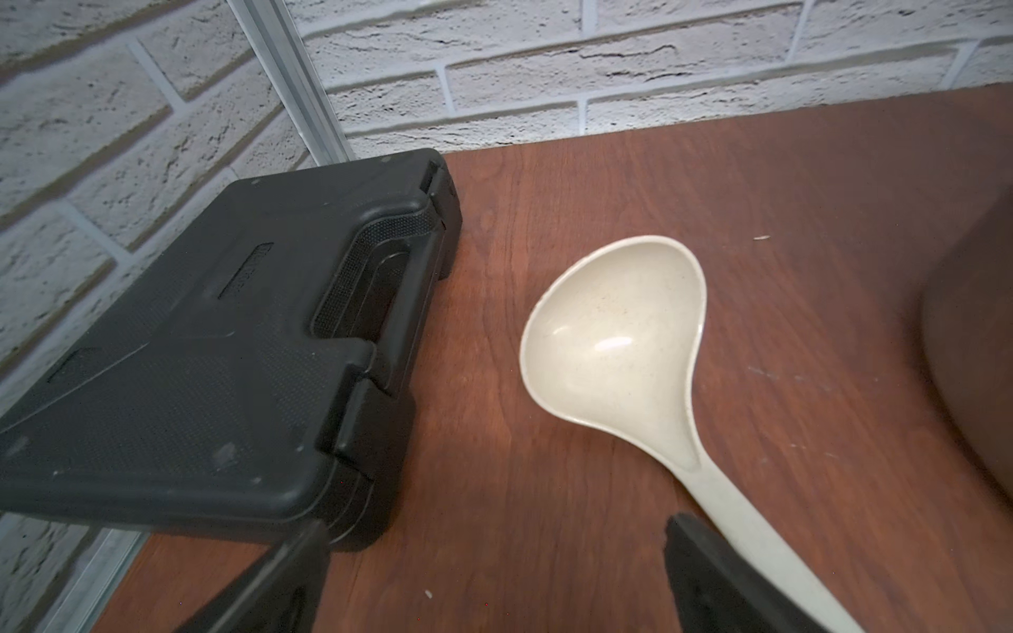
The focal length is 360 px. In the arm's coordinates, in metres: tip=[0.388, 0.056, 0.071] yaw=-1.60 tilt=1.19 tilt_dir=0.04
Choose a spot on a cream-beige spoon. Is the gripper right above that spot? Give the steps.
Cream-beige spoon: at (610, 341)
Spot straight below the gripper: (525, 568)
Gap right in the picture ≈ 0.049 m
Gap up in the picture ≈ 0.087 m
Picture right, in the arm's axes = (cos(yaw), sin(yaw)) = (cos(-1.60), sin(-1.60)) = (-0.029, -1.000)
Picture up, in the arm's axes = (-sin(yaw), cos(yaw)) = (1.000, -0.029)
Move = gap right × picture right + gap up × picture up = 0.049 × (-0.029, -1.000) + 0.087 × (1.000, -0.029) = (0.086, -0.052) m
Goal = tip + move = (0.388, 0.056) + (0.086, -0.052) = (0.474, 0.004) m
Distance to move = √(0.086² + (-0.052)²) = 0.100 m
Lined up (within 0.02 m)? 0.100 ≥ 0.02, so no
